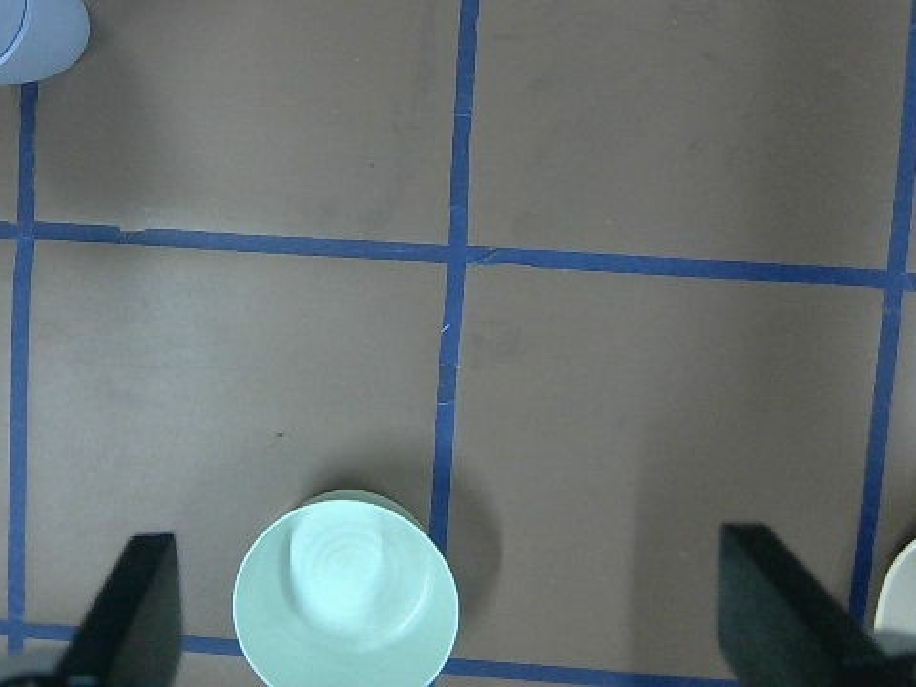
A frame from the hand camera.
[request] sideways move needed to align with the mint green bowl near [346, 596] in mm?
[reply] Left by 31 mm.
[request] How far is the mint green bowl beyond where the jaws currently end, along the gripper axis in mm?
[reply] About 330 mm.
